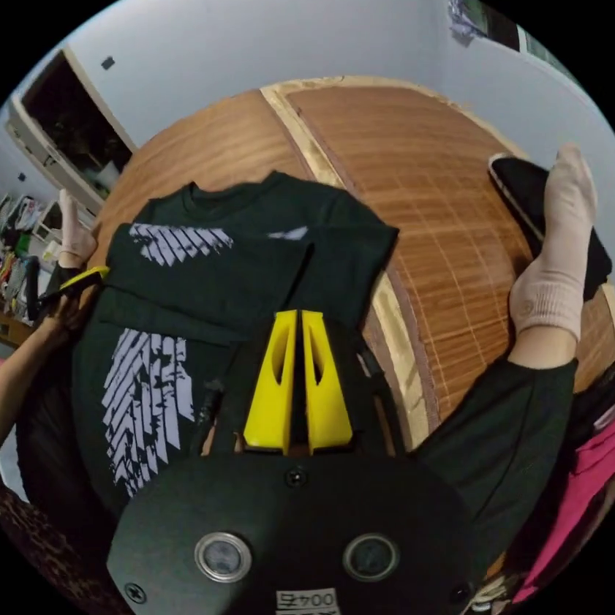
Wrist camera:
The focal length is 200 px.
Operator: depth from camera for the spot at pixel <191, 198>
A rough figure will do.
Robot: The spot at pixel <191, 198> sits 40 cm from the camera.
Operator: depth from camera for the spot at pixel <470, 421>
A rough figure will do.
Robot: The spot at pixel <470, 421> sits 17 cm from the camera.
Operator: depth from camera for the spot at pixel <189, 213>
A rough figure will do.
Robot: The spot at pixel <189, 213> sits 38 cm from the camera.
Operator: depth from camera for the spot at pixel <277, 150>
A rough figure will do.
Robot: The spot at pixel <277, 150> sits 43 cm from the camera.
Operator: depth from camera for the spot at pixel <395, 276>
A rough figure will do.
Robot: The spot at pixel <395, 276> sits 26 cm from the camera.
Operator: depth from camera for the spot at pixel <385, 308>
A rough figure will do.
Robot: The spot at pixel <385, 308> sits 25 cm from the camera.
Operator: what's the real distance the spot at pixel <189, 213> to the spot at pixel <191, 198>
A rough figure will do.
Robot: A straight line from the spot at pixel <189, 213> to the spot at pixel <191, 198> would be 5 cm long.
